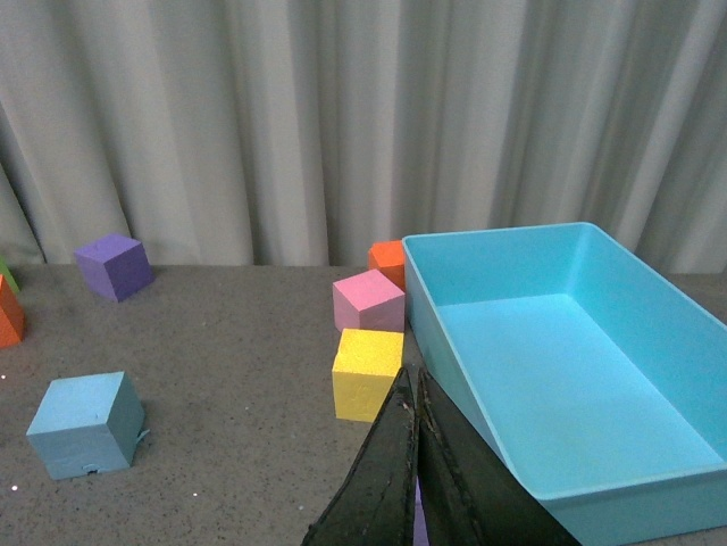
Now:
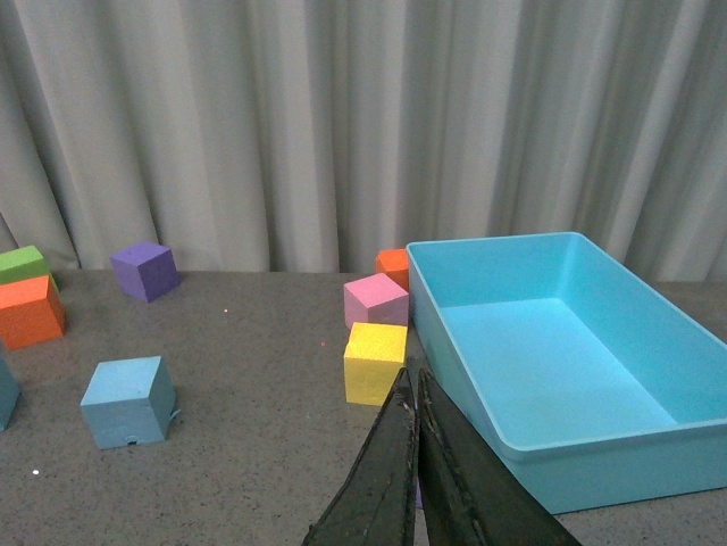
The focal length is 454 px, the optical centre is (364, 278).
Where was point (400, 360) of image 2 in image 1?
[396, 374]
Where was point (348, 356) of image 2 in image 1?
[337, 370]
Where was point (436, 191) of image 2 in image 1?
[434, 176]
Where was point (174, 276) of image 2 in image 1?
[147, 272]
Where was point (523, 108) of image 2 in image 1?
[529, 84]
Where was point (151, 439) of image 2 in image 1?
[114, 467]
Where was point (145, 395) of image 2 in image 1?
[103, 420]
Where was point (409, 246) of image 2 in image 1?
[405, 239]
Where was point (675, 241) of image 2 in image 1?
[691, 230]
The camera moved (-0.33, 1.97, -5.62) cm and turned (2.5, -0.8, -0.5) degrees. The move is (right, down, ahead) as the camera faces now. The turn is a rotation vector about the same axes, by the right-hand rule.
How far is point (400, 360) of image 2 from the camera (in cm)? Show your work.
In image 1: (396, 374)
Lens distortion: small
With the camera's turn undone = (396, 374) rotated by (-2.5, 0.8, 0.5) degrees = (402, 395)
Parallax in y = 395 − 360 = 35 px
Pixels from centre = 395 − 278 = 117 px
Depth = (focal length × move down − pixels from centre × move ahead) / parallax = (454 × 1.97 − 117 × (-5.62)) / 35 = (894.38 − (-657.54)) / 35 = 1551.92 / 35 = 44.3 cm
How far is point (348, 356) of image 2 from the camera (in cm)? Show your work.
In image 1: (337, 370)
Lens distortion: small
With the camera's turn undone = (337, 370) rotated by (-2.5, 0.8, 0.5) degrees = (342, 391)
Parallax in y = 391 − 356 = 35 px
Pixels from centre = 391 − 278 = 113 px
Depth = (focal length × move down − pixels from centre × move ahead) / parallax = (454 × 1.97 − 113 × (-5.62)) / 35 = (894.38 − (-635.06)) / 35 = 1529.44 / 35 = 43.7 cm
